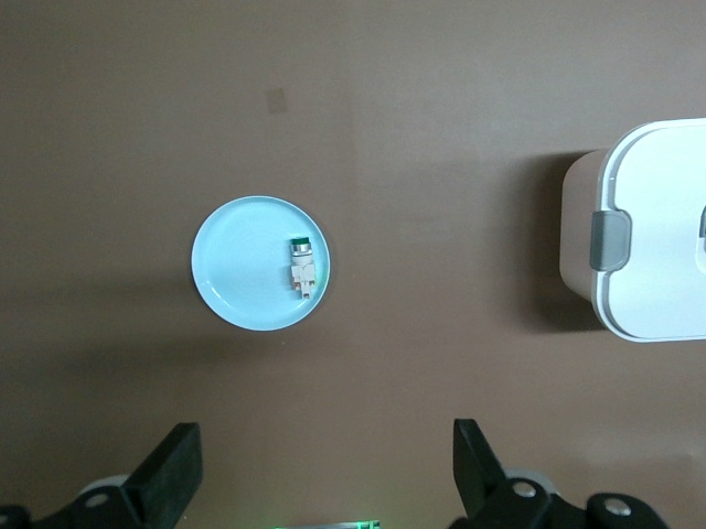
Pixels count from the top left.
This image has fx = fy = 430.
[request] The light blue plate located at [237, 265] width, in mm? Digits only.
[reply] 188
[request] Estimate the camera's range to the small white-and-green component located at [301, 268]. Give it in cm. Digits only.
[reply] 56.0
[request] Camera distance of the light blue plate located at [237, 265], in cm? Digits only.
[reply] 58.7
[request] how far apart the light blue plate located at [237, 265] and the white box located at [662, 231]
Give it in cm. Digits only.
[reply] 50.7
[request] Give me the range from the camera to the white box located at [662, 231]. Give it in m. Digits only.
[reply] 0.448
